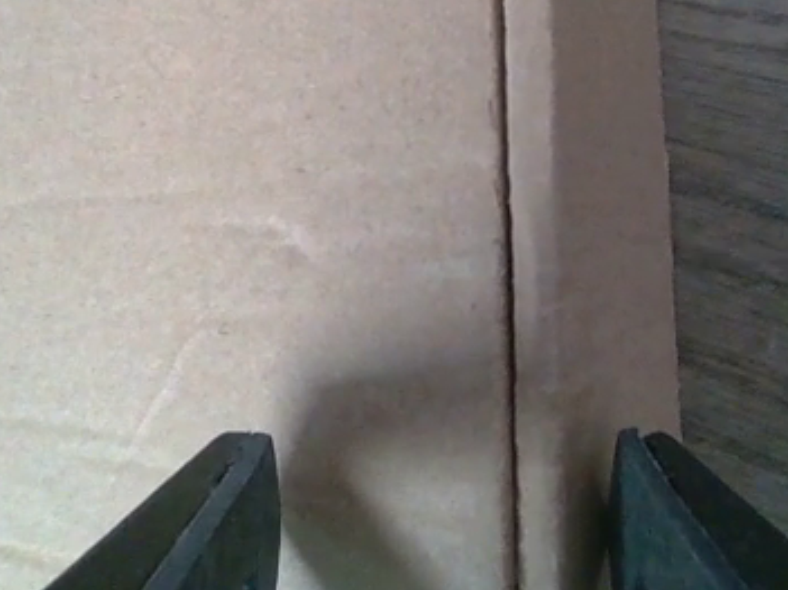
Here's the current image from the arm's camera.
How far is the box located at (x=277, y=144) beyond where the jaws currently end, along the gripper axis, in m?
roughly 0.020 meters
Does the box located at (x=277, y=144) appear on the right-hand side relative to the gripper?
no
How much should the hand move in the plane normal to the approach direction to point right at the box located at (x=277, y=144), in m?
left by 0.019 meters; up by 0.031 meters
